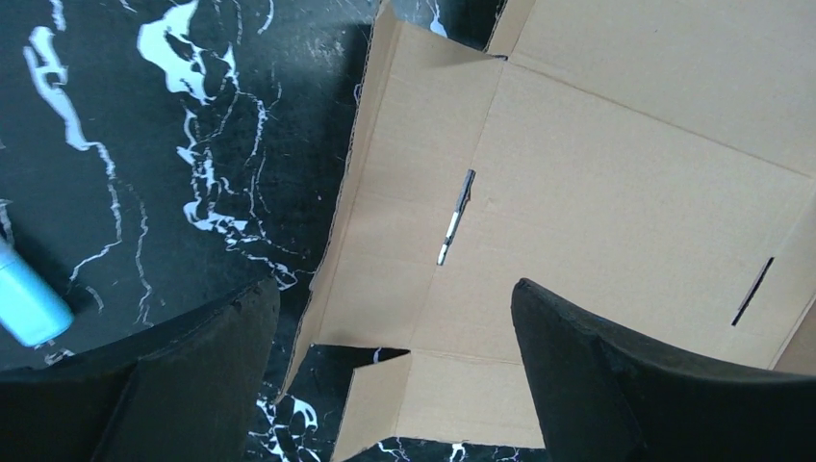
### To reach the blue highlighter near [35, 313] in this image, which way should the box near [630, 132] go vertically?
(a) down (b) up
a

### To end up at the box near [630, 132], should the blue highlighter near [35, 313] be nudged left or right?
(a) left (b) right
b

